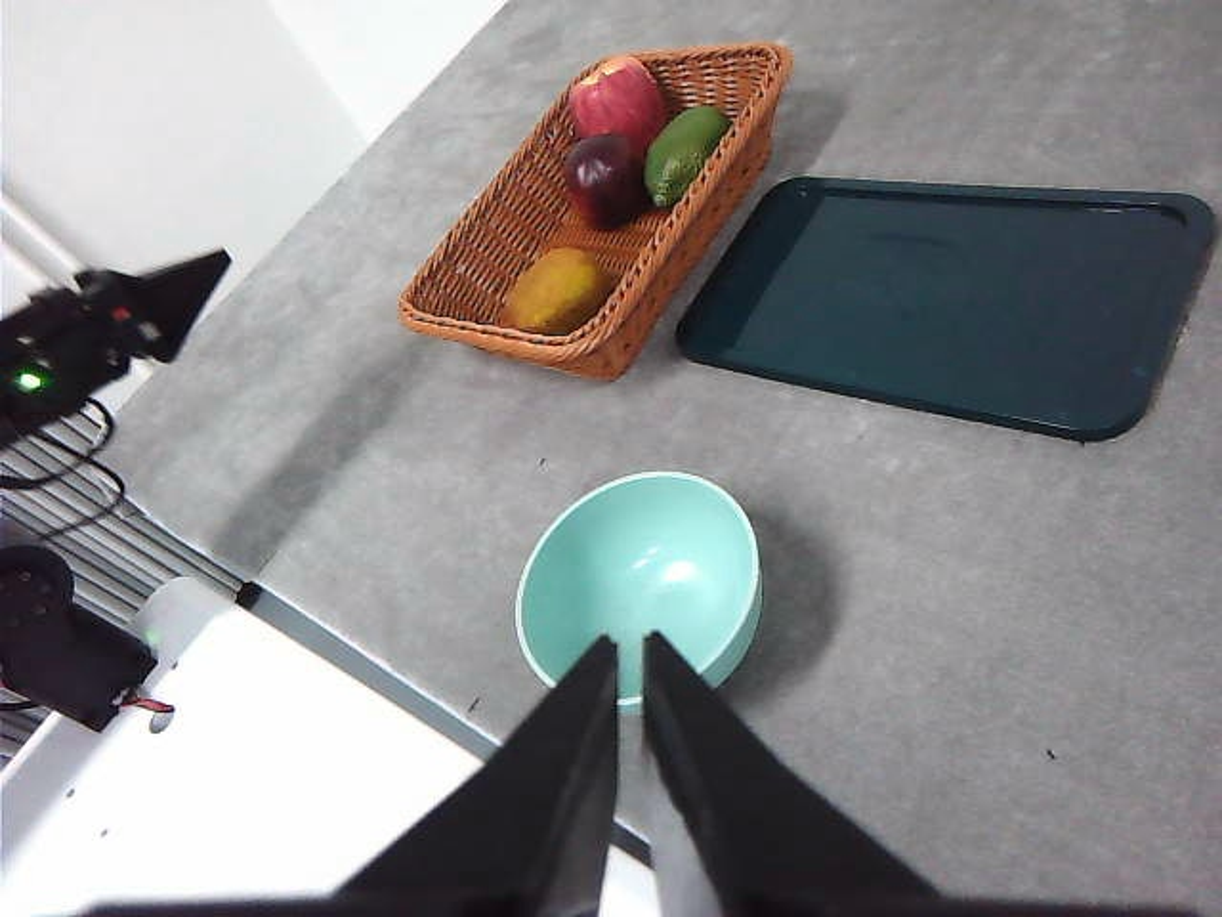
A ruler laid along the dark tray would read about twenty-seven centimetres.
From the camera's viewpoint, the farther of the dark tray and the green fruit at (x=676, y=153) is the green fruit.
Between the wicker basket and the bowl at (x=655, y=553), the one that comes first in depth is the bowl.
